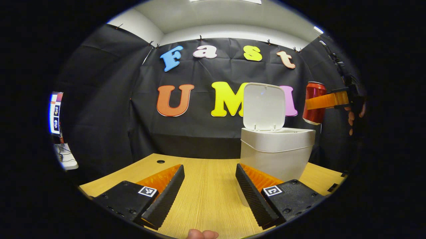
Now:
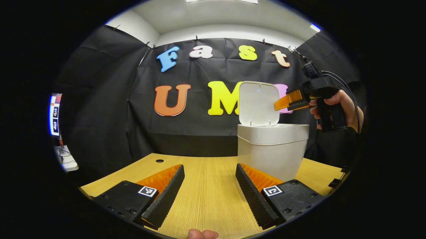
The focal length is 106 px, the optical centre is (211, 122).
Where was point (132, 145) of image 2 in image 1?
[134, 145]
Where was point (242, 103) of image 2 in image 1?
[247, 105]
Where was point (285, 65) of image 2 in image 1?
[290, 66]
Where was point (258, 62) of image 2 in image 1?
[263, 63]
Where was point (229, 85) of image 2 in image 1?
[233, 86]
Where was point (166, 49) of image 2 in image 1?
[169, 49]
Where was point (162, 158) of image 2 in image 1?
[163, 159]
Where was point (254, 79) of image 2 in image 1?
[259, 80]
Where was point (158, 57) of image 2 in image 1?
[162, 56]
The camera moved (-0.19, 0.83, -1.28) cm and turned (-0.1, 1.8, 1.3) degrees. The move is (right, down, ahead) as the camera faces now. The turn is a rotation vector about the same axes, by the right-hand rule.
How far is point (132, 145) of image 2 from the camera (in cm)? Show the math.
Same point in image 1: (134, 145)
Lens distortion: too large to triangulate
Depth: about 63.1 cm
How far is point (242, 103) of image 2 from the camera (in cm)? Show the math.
Same point in image 1: (247, 105)
Lens distortion: small
Corrected for the turn = (247, 105) rotated by (0.1, -1.8, -1.3) degrees = (243, 104)
Parallax in x = 243 - 242 = 1 px, too small to triangulate
Depth: about 36.9 cm
